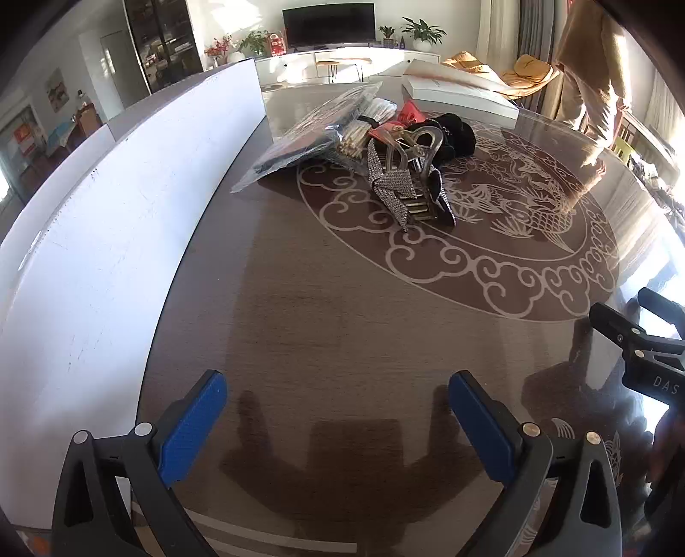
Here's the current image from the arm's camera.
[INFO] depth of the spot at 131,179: 127 mm
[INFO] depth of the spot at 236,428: 130 mm
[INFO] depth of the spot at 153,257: 162 mm
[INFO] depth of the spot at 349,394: 137 mm
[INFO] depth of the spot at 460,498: 100 mm
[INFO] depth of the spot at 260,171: 230 mm
